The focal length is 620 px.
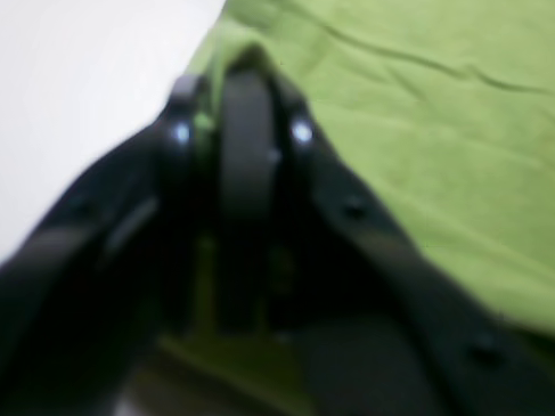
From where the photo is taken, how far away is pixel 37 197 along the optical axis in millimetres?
174

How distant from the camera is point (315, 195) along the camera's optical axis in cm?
9.2

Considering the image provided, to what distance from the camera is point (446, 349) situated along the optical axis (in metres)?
0.07

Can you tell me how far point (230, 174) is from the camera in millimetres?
97

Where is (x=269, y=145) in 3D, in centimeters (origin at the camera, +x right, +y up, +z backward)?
(-0.2, 1.0, -10.0)

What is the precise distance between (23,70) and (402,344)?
6.26 inches

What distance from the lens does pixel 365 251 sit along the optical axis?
3.22 inches

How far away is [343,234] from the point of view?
8.6 cm

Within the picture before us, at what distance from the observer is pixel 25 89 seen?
0.605 ft

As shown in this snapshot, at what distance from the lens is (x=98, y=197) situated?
3.37 inches

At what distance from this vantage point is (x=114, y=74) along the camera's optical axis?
191mm

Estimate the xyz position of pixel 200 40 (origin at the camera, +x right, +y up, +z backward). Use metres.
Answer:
(-0.026, 0.056, -0.200)

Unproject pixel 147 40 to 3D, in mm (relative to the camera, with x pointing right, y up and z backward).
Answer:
(-43, 55, -197)
